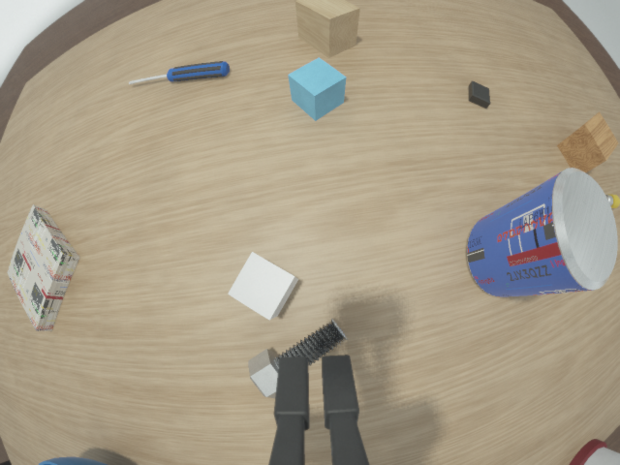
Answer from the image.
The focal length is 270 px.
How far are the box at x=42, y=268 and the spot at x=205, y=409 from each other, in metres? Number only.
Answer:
0.229
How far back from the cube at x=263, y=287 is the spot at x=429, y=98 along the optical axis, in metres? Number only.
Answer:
0.068
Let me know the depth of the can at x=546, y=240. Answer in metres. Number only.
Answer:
0.106
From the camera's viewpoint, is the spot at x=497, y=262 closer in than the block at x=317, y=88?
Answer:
yes
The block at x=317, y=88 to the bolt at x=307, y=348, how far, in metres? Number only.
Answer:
0.200
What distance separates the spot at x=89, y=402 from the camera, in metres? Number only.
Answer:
0.180
